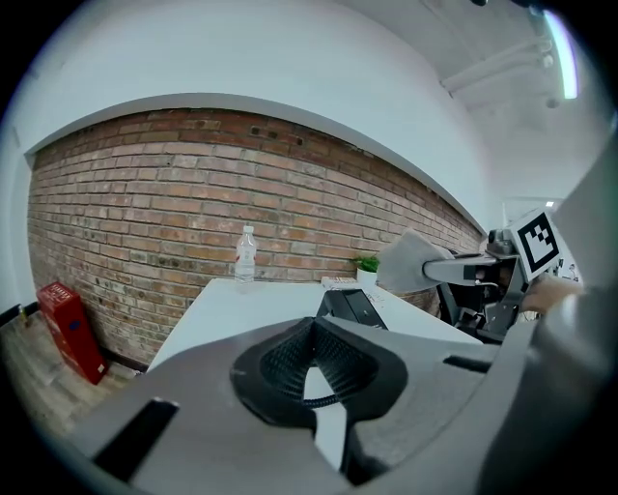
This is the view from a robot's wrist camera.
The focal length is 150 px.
- How far back from the lens is the phone at (352,308)? (in inches) Digits only.
= 12.8
- How far away from the viewer does the spot at (319,299) sit? (in inches) Digits only.
= 20.7
- how far away is the spot at (251,274) from the camera in this shot
(in inches) Digits only.
= 18.2
- how far between the phone at (352,308) and the spot at (362,218)
(in inches) Digits only.
= 20.2
- Measure how much further back the spot at (362,218) is relative to the spot at (275,119). (in inches) Digits only.
= 8.0
- Is the spot at (236,298) more in the foreground than the spot at (368,125)? Write 1 for yes and 0 for no.
= 1
- Estimate the distance from the camera to the spot at (368,160). (in inches) Digits only.
= 26.7
- what's the real distance the spot at (319,299) to the spot at (251,274)
(in inches) Digits only.
= 10.2
